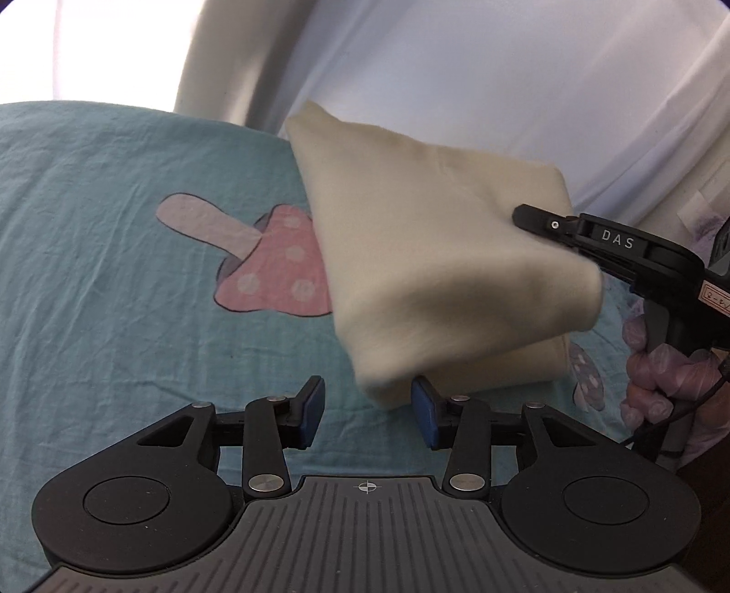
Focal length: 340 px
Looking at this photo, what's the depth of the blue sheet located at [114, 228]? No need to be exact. 176 millimetres
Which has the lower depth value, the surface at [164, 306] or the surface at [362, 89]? The surface at [164, 306]
